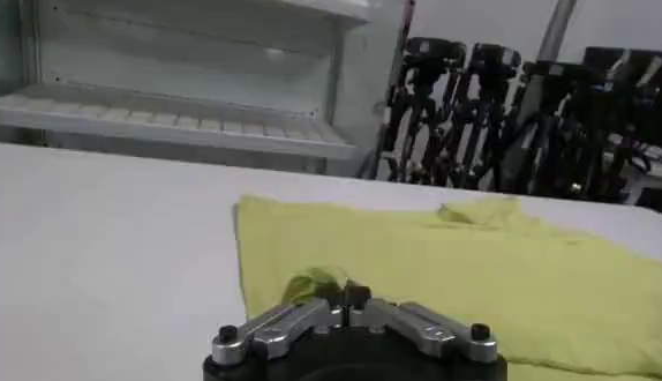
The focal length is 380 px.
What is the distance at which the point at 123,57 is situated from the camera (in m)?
1.14

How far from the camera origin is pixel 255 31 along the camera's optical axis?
122.1cm

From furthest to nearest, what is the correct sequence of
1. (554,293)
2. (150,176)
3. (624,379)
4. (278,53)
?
(278,53) → (150,176) → (554,293) → (624,379)

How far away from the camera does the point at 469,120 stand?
1.27 metres

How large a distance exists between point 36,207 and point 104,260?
116mm

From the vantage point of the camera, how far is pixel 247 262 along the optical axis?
31.6cm

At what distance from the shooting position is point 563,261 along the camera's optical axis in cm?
44.4

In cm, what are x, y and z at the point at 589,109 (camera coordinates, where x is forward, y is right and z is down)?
(143.6, 95.9, -30.1)

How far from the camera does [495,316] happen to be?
1.012ft

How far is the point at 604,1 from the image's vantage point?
178.4 cm

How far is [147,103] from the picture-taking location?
3.549ft

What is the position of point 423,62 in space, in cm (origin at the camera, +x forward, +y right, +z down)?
(119.4, 28.7, -39.4)

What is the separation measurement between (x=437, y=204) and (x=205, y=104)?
2.937ft

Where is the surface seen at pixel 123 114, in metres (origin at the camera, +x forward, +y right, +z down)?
(0.931, -0.515, -0.188)

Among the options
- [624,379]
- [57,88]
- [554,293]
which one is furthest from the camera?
[57,88]

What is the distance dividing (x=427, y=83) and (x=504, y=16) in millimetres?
780

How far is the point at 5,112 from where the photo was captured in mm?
811

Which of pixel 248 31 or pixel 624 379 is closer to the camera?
pixel 624 379

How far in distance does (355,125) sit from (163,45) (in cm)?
64.9

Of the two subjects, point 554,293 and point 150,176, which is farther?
point 150,176

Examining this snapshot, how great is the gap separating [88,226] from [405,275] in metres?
0.28

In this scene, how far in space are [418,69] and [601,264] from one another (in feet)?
2.93

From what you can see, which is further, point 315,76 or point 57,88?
point 315,76
